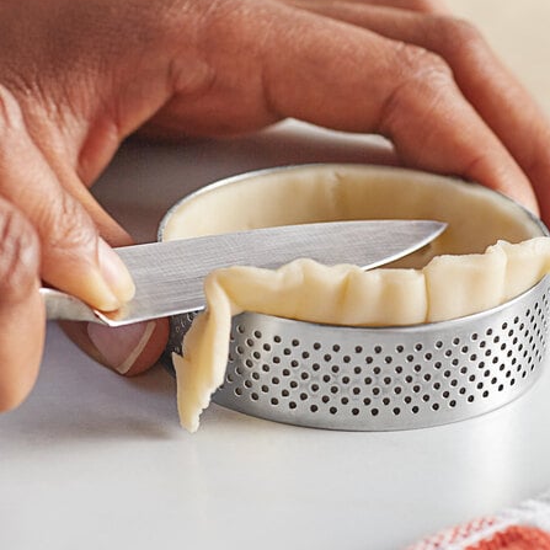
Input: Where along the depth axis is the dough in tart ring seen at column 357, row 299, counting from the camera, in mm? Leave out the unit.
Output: 405
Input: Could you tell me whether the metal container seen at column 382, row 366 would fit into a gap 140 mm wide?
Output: yes
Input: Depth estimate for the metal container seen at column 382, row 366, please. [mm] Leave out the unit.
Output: 410
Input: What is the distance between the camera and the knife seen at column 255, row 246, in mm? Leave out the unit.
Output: 426
